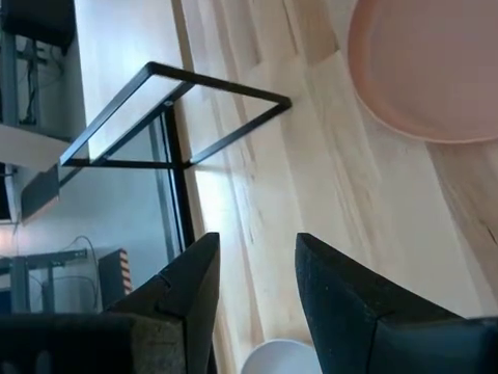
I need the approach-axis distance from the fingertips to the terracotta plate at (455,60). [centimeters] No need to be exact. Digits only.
18

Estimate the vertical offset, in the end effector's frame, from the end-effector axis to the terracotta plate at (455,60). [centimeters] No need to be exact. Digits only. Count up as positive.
6

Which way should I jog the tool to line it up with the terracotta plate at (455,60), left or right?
right

